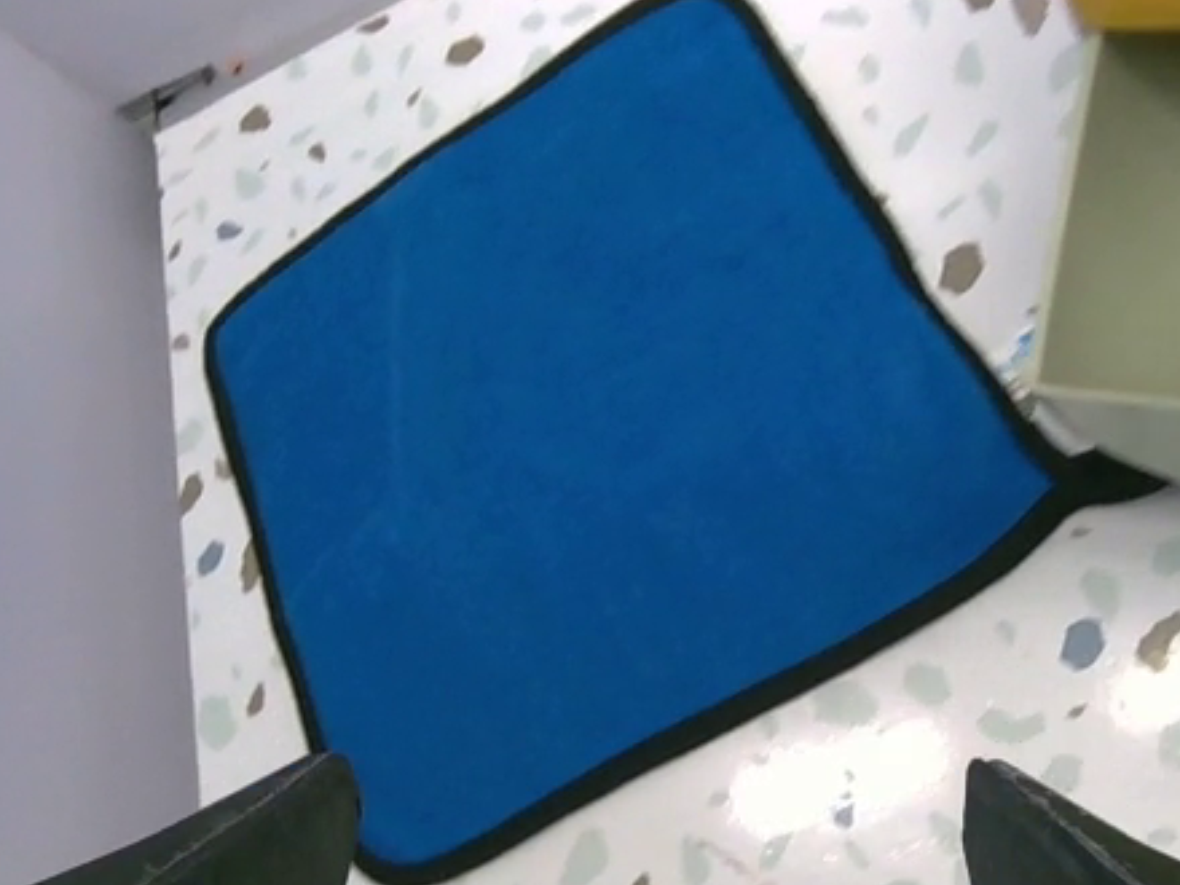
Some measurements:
Planning a pinch grasp on the blue cloth: how wide is it? Give it in inches.
Answer:
11.2
